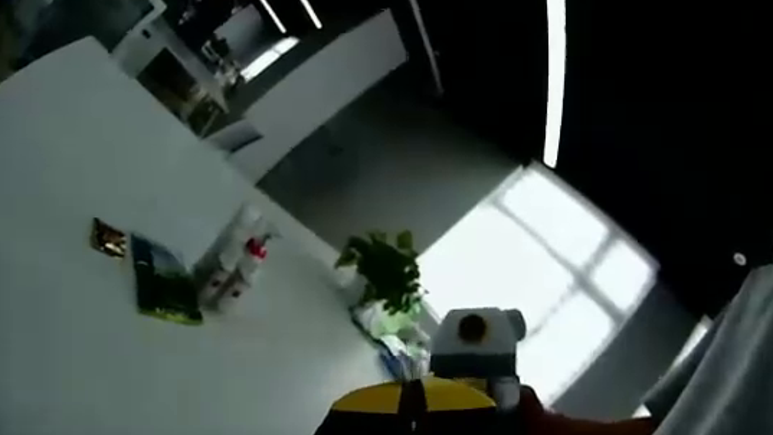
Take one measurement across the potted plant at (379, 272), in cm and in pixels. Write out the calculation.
Actual size ≈ 46.1 cm
Endpoints: (368, 233), (397, 330)
Size in the image = √((397 - 368)² + (330 - 233)²) = 101 px
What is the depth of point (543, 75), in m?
2.319
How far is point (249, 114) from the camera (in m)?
2.375
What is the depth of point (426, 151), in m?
3.257
